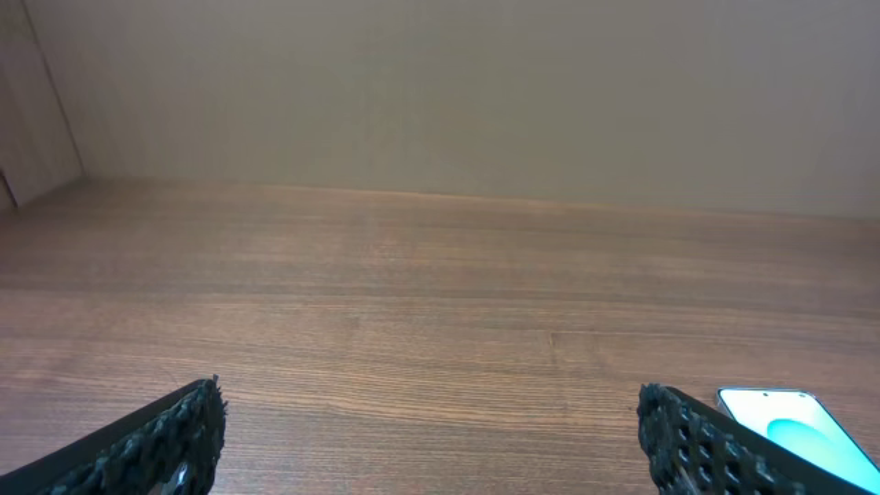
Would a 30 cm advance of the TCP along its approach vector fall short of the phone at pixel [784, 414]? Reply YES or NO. NO
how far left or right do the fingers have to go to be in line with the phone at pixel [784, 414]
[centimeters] right: 23.7
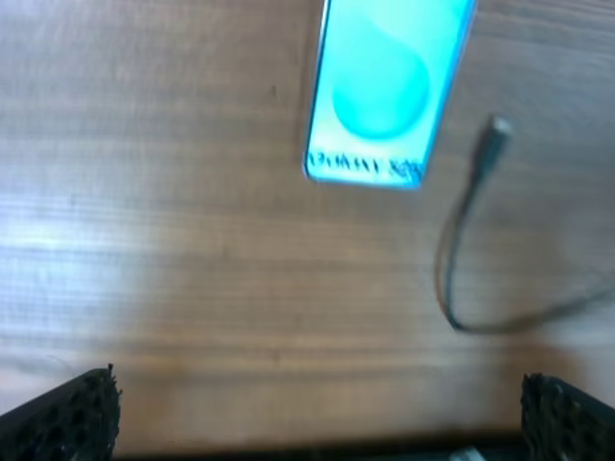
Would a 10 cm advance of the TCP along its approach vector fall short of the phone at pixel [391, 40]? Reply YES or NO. YES
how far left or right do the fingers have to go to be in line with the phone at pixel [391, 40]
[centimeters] right: 3.1
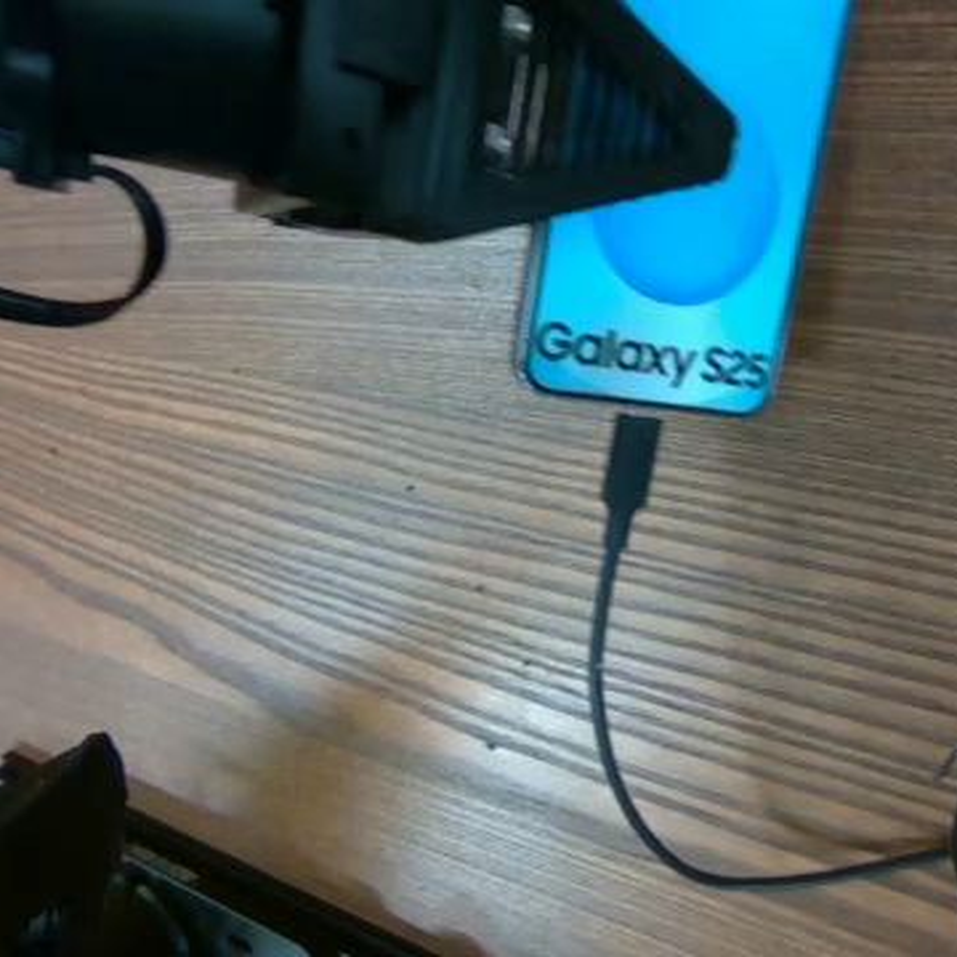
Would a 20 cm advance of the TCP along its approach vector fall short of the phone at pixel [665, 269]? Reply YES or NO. NO
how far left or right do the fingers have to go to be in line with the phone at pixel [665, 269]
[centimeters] right: 2.9
